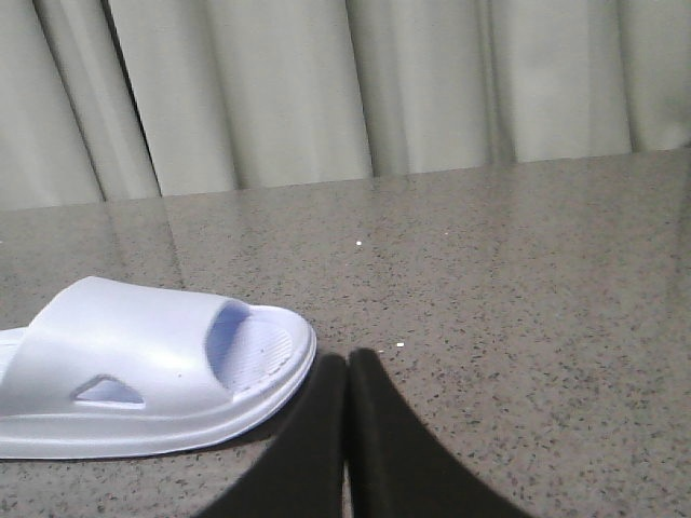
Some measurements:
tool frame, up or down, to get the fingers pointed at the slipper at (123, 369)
down
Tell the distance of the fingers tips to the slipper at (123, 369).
152 millimetres
